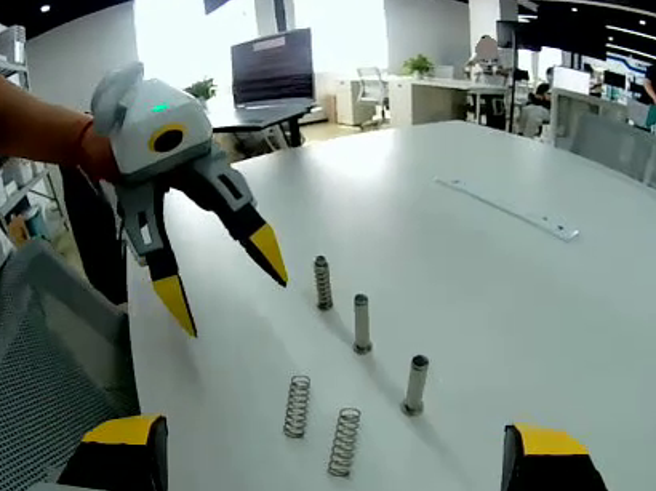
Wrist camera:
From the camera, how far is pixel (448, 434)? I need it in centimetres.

21.1 cm

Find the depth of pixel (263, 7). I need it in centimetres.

356.6 cm

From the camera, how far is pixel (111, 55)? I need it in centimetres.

297.7 cm

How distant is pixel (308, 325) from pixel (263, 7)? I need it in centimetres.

461.8 cm

